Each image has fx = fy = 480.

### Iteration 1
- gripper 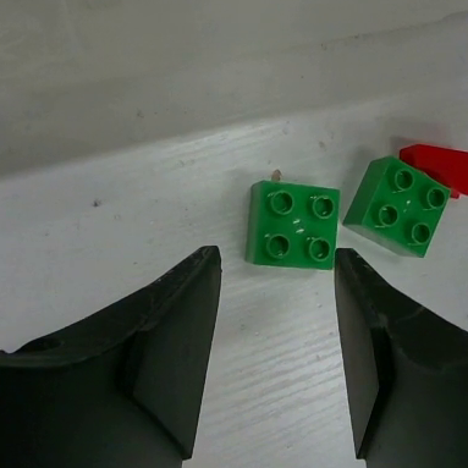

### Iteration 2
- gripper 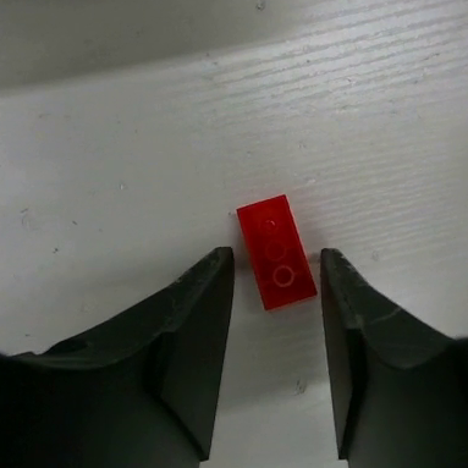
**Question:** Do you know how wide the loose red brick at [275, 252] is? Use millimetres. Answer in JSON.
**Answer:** {"value_mm": 17}

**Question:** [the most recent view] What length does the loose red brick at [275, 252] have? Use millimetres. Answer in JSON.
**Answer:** {"value_mm": 34}

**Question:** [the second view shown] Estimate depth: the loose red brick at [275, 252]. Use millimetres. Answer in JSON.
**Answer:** {"value_mm": 152}

